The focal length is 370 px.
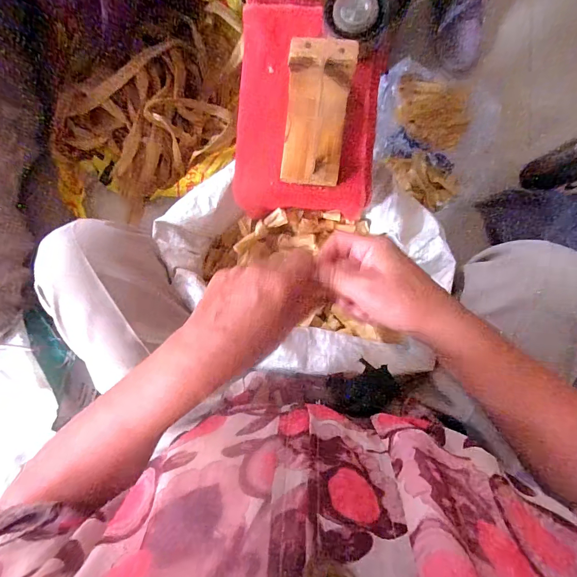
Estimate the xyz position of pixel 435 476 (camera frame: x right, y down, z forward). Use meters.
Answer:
(0.085, 0.109, 0.216)

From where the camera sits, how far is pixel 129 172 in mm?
776

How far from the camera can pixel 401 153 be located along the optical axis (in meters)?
0.772

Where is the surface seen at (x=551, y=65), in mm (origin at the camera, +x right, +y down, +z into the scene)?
(550, -466, 777)

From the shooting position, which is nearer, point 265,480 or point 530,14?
point 265,480

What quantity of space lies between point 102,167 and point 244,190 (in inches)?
21.09

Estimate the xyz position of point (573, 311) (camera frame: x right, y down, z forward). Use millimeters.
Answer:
(261, 21, 341)

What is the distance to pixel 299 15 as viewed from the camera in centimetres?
39.0

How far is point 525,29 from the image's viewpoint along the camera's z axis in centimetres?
77.5

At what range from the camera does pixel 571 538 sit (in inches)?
8.23

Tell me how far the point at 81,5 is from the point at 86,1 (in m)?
0.022

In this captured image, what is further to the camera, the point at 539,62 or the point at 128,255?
the point at 539,62

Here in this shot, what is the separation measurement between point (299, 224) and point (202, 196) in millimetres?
129

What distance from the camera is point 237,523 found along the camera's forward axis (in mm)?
193

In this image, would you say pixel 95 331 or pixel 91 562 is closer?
pixel 91 562

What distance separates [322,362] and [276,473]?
0.214m

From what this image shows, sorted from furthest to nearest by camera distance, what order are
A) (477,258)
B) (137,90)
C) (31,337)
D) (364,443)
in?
(31,337)
(137,90)
(477,258)
(364,443)

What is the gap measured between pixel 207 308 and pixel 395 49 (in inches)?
26.56

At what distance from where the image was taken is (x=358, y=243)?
30.6cm

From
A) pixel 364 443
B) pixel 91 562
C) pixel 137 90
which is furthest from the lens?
pixel 137 90

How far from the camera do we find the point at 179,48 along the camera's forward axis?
715mm

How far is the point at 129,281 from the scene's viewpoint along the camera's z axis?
1.338ft

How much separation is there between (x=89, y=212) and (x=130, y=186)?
0.353 ft
